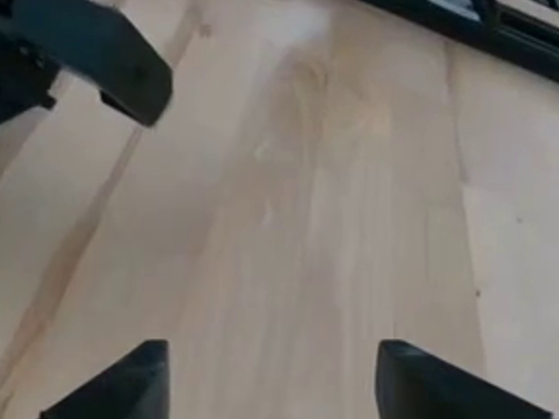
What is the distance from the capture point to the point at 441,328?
30.0cm

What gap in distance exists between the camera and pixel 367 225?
0.334 metres

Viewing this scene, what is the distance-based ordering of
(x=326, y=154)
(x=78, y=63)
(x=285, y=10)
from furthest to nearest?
(x=285, y=10) → (x=326, y=154) → (x=78, y=63)

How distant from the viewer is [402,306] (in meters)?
0.300

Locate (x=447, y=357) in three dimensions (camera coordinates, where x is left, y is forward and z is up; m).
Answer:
(-0.074, 0.288, -0.066)

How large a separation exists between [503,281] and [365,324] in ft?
0.330

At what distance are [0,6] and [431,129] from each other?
0.301 m

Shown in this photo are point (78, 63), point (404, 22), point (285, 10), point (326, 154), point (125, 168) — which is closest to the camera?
point (78, 63)

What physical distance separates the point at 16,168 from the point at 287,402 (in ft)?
0.499

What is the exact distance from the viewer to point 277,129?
0.365 metres

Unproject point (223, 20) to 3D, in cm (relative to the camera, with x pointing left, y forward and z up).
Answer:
(3.9, 43.2, 12.6)

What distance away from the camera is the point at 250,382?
23.7 centimetres

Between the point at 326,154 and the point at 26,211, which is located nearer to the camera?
the point at 26,211

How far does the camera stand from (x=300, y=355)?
25.6 cm

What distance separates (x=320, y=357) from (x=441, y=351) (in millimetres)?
63

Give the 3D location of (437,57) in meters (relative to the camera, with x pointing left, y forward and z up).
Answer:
(-0.120, 0.517, 0.117)

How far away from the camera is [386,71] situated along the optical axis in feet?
1.534

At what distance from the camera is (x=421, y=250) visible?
0.336m

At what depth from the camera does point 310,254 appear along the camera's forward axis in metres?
0.301

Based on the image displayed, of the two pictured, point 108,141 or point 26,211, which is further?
point 108,141

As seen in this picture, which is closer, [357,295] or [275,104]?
[357,295]

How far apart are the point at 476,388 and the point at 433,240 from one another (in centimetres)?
26.5

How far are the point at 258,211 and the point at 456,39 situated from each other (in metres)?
0.324
